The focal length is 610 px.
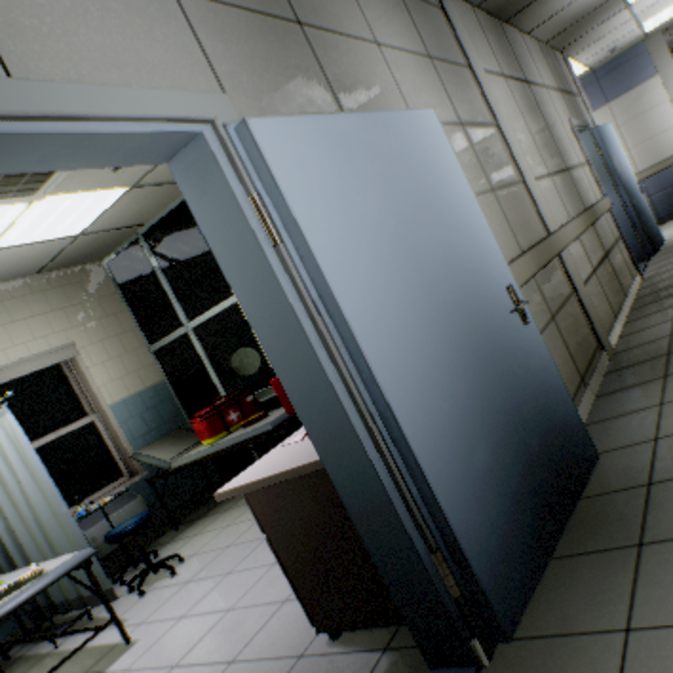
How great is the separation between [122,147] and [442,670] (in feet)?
6.74

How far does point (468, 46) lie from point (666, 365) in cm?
293

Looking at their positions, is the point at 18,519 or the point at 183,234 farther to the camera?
the point at 183,234

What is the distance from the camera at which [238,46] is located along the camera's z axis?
2.37m

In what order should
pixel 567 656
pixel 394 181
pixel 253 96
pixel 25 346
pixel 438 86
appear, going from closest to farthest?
pixel 567 656, pixel 253 96, pixel 394 181, pixel 438 86, pixel 25 346

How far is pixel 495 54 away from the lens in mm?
5826

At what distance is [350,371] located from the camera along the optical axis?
2.08m

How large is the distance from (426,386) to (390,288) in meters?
0.40

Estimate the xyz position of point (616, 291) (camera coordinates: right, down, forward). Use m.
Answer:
(2.91, -0.45, 6.33)

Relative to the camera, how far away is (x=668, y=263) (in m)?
7.87

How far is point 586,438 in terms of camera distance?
3.17 m

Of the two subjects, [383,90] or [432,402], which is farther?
[383,90]

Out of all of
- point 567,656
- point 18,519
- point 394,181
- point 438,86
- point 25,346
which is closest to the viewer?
point 567,656

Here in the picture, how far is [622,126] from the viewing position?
12.1m

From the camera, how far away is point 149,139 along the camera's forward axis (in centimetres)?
186

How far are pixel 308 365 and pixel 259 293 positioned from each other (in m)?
0.30

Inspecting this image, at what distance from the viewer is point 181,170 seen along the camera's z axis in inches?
82.5

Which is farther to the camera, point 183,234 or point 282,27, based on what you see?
point 183,234

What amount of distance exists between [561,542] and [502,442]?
560 mm

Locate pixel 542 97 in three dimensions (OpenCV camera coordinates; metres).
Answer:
(2.30, -2.63, 6.93)

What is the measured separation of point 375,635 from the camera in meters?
2.63

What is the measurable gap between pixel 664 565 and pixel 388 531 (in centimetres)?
102

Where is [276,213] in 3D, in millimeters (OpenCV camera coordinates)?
(-202, -409, 2088)
